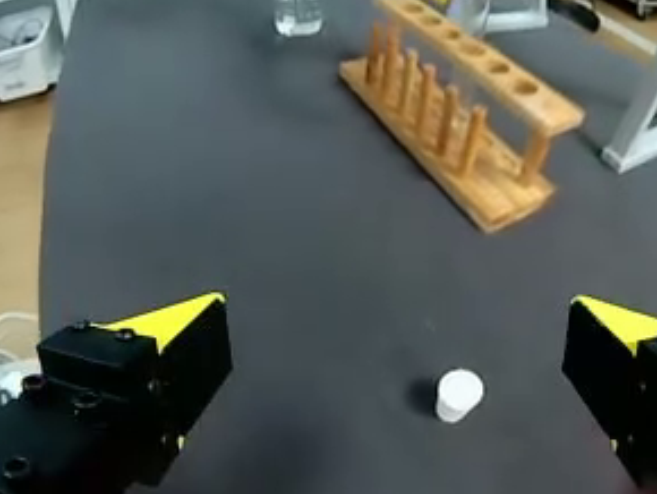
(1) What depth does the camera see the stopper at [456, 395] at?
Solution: 218 millimeters.
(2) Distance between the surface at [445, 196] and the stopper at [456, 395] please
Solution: 172 millimeters.
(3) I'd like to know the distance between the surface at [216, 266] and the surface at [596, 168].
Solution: 317 millimeters.
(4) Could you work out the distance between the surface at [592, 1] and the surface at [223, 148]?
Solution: 3425 millimeters.
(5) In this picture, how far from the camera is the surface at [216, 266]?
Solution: 307 millimeters.
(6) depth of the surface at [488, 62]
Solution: 316 millimeters.
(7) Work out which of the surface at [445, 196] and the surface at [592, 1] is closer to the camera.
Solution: The surface at [445, 196].
